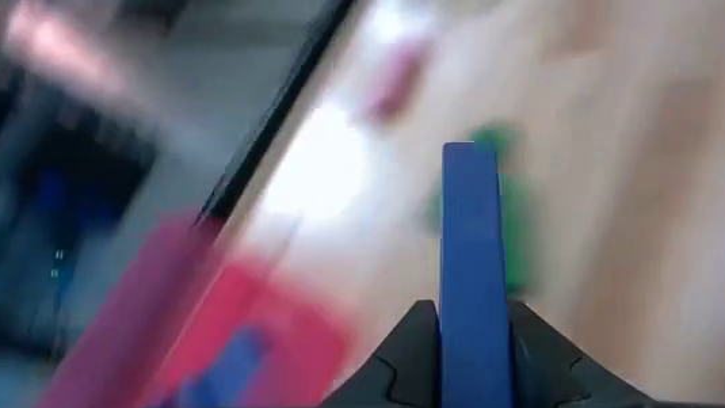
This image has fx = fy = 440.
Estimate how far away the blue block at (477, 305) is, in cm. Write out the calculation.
Real size ≈ 1.4 cm
Endpoints: (438, 305), (506, 305)
Size in the image = 506 - 438 = 68 px
Depth = focal length × real size / size in the image = 440 × 1.4 / 68 = 9.1 cm
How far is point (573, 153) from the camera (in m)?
0.27
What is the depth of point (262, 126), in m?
0.43
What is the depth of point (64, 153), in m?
2.39
